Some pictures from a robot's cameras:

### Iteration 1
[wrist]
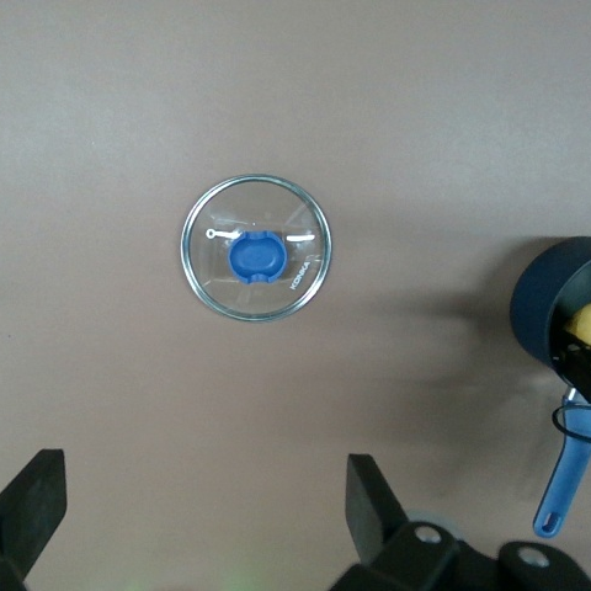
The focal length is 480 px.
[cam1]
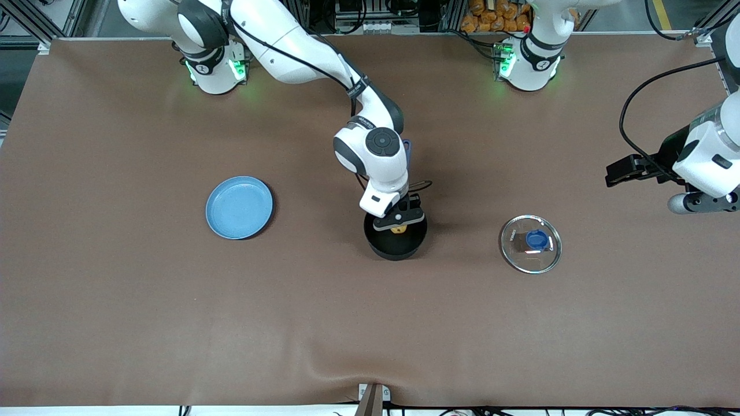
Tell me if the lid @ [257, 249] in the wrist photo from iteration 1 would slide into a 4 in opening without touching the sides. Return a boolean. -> false

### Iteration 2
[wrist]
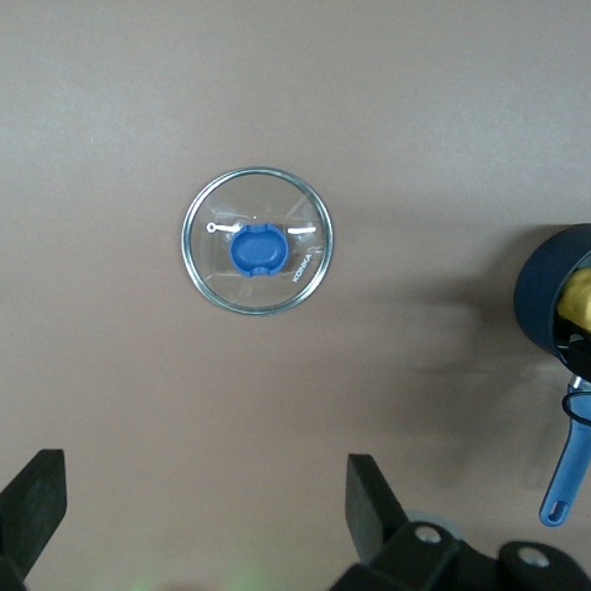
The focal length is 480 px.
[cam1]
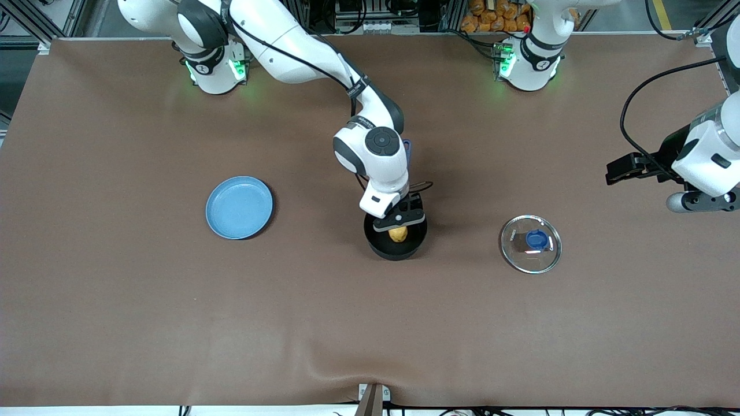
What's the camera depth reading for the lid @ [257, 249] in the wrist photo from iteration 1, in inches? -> 19.7
